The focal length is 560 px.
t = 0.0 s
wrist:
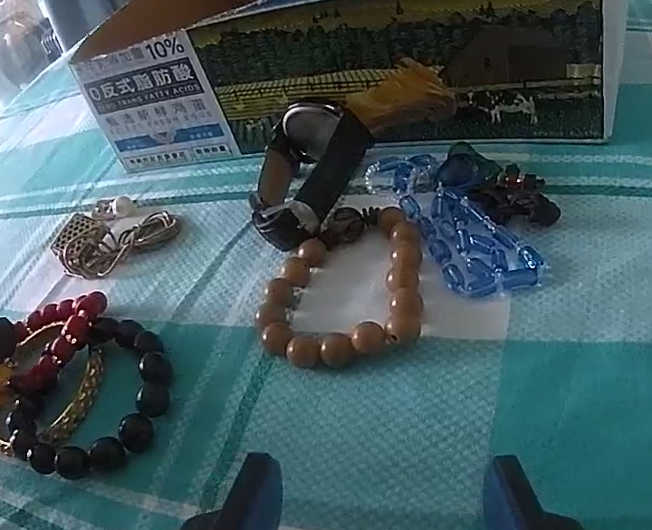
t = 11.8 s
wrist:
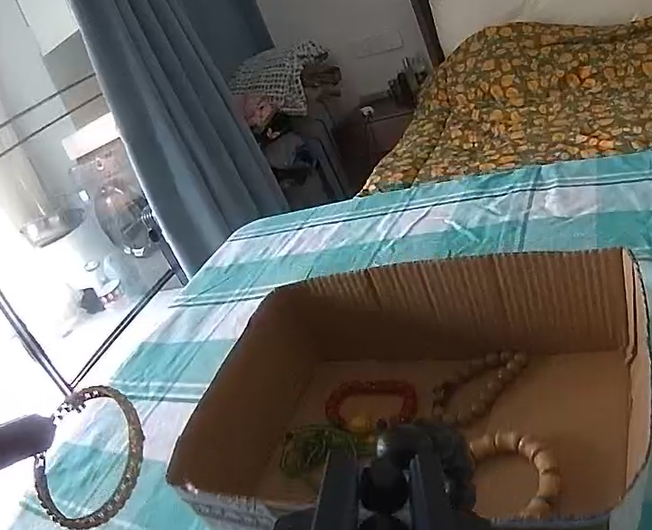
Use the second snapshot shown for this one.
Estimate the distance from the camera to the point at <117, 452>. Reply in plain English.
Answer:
It's roughly 52 cm from the lens.
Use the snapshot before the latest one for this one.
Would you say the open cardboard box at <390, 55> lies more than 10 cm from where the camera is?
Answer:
yes
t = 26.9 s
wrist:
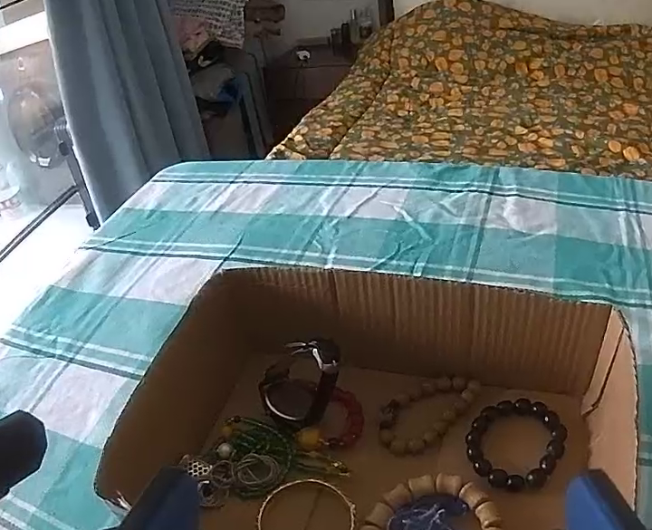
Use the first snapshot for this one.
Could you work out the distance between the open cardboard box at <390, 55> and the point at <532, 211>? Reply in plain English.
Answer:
The distance is about 9 cm.
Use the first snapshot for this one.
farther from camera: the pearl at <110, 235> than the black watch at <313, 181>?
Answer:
yes
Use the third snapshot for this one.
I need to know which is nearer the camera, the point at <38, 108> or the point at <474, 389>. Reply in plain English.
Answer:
Pretty sure it's the point at <474, 389>.
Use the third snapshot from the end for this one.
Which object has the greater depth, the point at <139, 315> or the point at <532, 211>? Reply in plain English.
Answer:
My answer is the point at <139, 315>.
